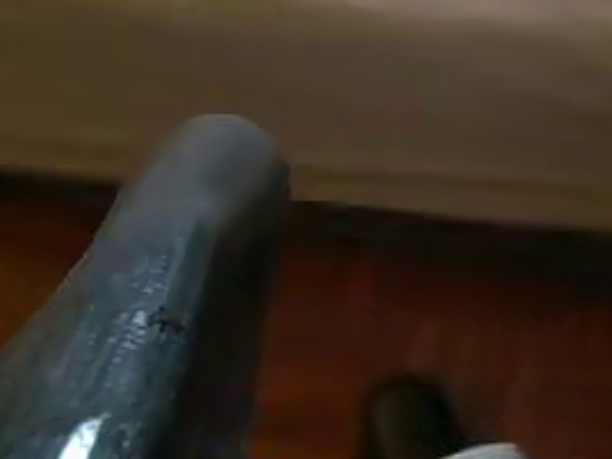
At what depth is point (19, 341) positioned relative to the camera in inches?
2.71

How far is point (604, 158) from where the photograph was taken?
13.80 inches

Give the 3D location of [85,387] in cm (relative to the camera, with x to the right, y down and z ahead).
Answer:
(-1.4, 1.0, 6.2)

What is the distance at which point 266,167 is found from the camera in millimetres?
93

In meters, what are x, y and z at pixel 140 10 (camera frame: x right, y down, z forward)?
(-0.057, -0.076, 0.321)

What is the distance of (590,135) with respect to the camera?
0.337m

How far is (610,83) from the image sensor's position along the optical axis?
310 mm

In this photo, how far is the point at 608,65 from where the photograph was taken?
30.5 cm

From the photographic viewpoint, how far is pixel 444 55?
0.313 metres

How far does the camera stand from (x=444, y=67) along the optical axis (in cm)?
31.6

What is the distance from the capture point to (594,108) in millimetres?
323

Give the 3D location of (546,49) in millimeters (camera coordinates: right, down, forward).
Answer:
(83, -62, 305)
